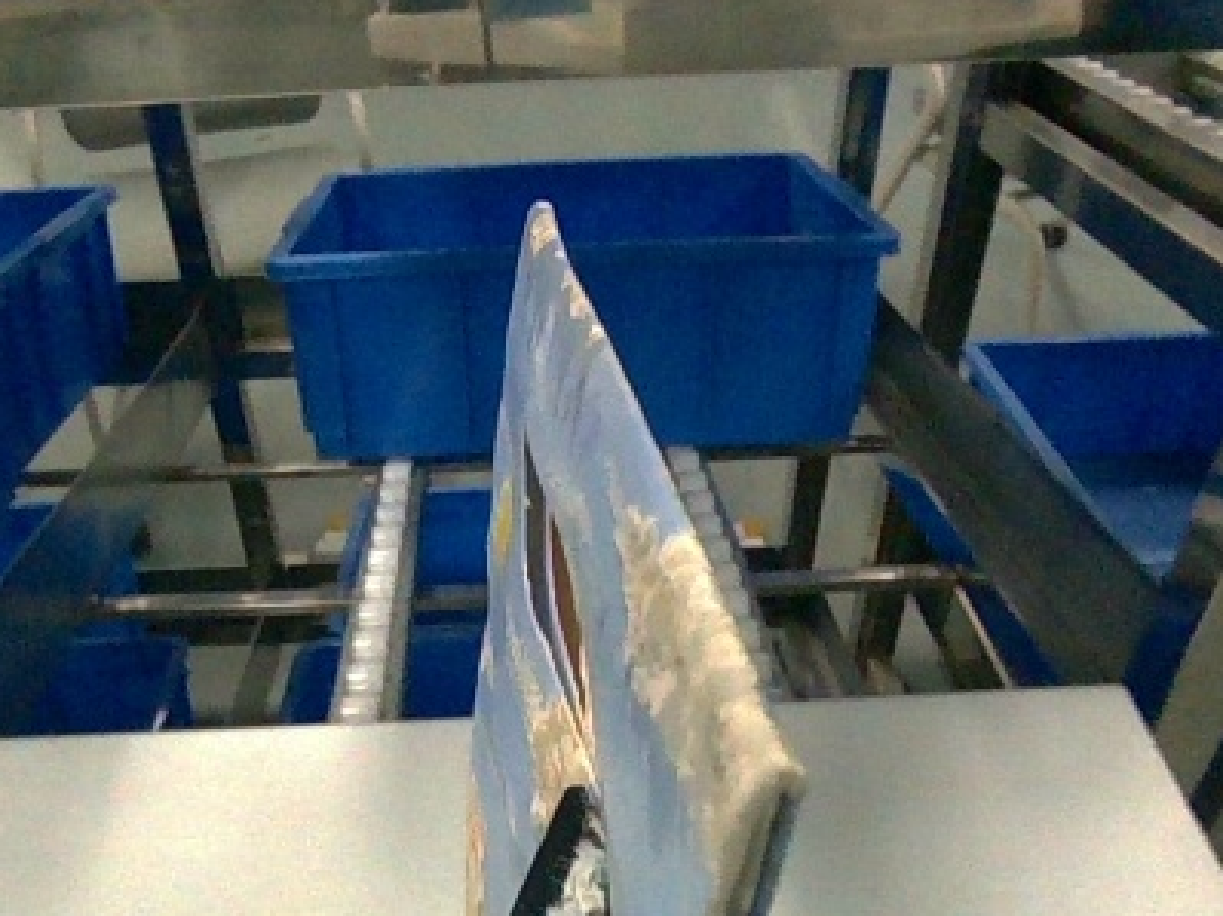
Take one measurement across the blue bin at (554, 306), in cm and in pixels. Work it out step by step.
Real span ≈ 45.3 cm
Endpoints: (288, 316), (876, 296)
Span in pixels = sqrt((876 - 288)^2 + (316 - 296)^2) = 588 px
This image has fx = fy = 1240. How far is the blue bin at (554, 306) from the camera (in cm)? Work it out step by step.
Distance from the camera = focal length * real span / span in pixels = 1240 * 45.3 / 588 = 95.5 cm
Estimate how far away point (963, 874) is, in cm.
56.2
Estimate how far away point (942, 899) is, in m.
0.552
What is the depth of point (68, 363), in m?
1.003
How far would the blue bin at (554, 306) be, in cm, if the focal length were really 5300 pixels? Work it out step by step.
Distance from the camera = focal length * real span / span in pixels = 5300 * 45.3 / 588 = 408.3 cm
